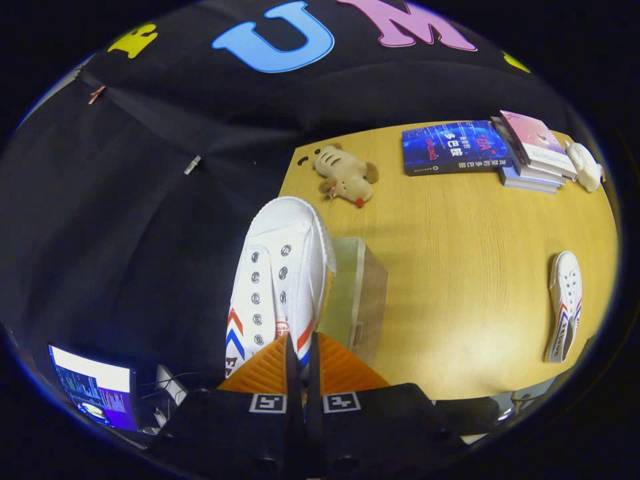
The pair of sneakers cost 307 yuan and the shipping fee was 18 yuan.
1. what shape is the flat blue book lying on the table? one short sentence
It's rectangular.
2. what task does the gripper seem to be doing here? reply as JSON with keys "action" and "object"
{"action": "picking up or placing", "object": "shoe"}
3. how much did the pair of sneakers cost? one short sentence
The pair of sneakers cost 307 yuan.
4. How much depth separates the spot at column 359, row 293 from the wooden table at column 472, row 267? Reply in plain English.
The range offset of the wooden table at column 472, row 267 beyond the spot at column 359, row 293 is 2.9 in.
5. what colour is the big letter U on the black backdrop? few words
light blue
